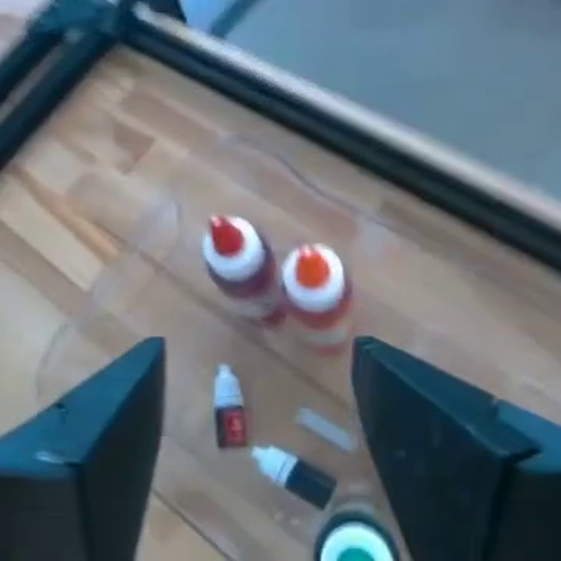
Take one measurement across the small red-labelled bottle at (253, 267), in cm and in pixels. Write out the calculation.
True size ≈ 3.3 cm
Edge pixels: (214, 280), (275, 260)
Size in the image = √((275 − 214)² + (280 − 260)²) = 64 px
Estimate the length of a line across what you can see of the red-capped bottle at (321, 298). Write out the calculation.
True size ≈ 3.3 cm
Edge pixels: (284, 298), (351, 298)
Size in the image = 351 − 284 = 67 px
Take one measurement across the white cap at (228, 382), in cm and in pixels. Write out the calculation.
True size ≈ 2.5 cm
Edge pixels: (228, 365), (228, 405)
Size in the image = 405 − 365 = 40 px
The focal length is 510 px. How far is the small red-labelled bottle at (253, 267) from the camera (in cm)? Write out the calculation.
Depth = focal length × true size / size in the image = 510 × 3.3 / 64 = 26.3 cm
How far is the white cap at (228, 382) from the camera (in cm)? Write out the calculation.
Depth = focal length × true size / size in the image = 510 × 2.5 / 40 = 31.9 cm
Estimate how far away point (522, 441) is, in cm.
6.3
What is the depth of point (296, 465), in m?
0.28
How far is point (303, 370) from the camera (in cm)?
31.3
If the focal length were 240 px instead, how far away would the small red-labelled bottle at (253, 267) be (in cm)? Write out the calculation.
Depth = focal length × true size / size in the image = 240 × 3.3 / 64 = 12.4 cm
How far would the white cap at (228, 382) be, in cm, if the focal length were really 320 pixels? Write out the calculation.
Depth = focal length × true size / size in the image = 320 × 2.5 / 40 = 20.0 cm
